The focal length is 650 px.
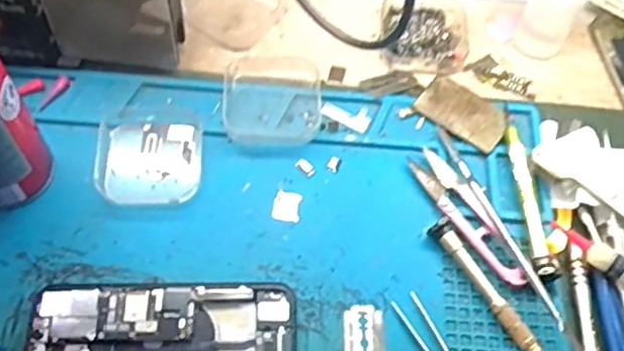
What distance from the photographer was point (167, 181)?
396mm

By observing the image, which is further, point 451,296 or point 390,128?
point 390,128

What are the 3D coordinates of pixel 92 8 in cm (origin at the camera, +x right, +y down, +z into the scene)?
(-13.5, -10.2, 40.1)

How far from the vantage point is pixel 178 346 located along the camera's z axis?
34.7cm

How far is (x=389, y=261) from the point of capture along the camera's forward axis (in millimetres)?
381

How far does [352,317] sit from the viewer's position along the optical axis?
0.362m

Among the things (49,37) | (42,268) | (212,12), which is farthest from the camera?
(212,12)

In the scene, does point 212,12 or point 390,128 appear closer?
point 390,128

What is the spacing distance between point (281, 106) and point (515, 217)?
0.540 feet

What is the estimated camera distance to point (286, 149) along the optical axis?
414 millimetres

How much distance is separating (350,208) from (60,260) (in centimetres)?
17.2

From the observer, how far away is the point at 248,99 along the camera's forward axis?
0.430m

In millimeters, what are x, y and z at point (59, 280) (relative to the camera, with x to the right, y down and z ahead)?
(-142, 59, 364)

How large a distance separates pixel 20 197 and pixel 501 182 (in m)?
0.291

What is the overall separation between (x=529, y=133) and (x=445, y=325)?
0.486 ft

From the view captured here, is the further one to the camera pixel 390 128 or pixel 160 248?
pixel 390 128

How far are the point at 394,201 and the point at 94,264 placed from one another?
18.2 centimetres

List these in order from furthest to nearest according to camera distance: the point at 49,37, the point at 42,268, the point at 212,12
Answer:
the point at 212,12
the point at 49,37
the point at 42,268

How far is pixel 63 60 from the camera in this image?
17.00 inches

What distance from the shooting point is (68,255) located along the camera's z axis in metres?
0.372

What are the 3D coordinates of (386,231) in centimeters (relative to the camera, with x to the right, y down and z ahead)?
(4.5, 3.4, 39.2)

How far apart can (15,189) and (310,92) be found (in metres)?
0.190

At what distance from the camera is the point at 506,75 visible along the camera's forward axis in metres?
0.461
